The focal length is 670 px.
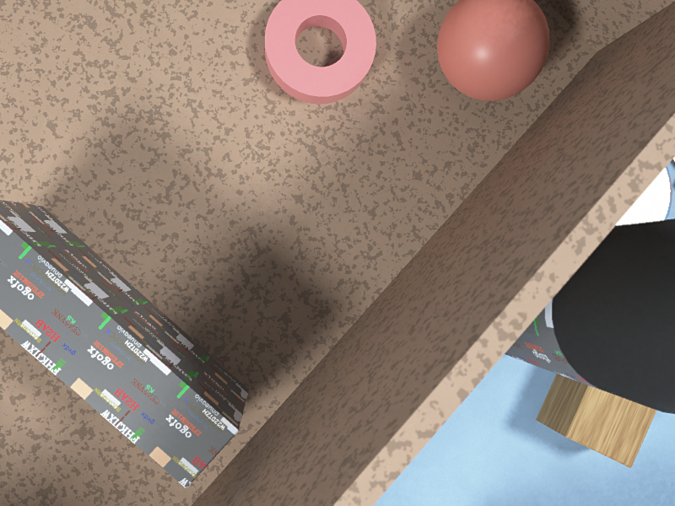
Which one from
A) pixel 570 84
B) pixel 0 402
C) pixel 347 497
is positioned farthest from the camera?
pixel 570 84

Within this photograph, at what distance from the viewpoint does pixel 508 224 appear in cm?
29.6

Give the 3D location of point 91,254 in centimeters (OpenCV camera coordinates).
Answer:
(-14.7, 0.1, 40.2)

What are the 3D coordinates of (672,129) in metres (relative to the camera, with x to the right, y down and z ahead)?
(0.112, -0.041, 0.225)

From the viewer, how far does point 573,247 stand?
0.22 metres

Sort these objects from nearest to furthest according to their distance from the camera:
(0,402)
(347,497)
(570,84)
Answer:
(347,497) < (0,402) < (570,84)

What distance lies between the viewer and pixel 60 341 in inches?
12.70

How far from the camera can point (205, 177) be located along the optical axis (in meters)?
0.42

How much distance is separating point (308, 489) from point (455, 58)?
26.1 cm

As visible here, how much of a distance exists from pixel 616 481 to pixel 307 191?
282 mm

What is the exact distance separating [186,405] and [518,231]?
177 millimetres

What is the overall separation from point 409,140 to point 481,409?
0.18 meters

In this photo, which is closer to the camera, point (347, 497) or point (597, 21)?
point (347, 497)

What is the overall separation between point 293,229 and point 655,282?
23.8cm

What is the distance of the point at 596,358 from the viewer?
0.851 ft

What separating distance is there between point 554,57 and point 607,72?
3.25 inches

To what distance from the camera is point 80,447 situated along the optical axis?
41.2 centimetres

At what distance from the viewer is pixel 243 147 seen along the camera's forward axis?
1.396ft

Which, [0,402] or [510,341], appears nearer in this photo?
[510,341]

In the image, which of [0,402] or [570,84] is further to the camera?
[570,84]

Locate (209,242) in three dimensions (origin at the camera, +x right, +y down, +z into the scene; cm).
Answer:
(-8.0, -0.7, 42.2)

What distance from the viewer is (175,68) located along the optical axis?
1.385 feet

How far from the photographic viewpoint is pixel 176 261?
420mm
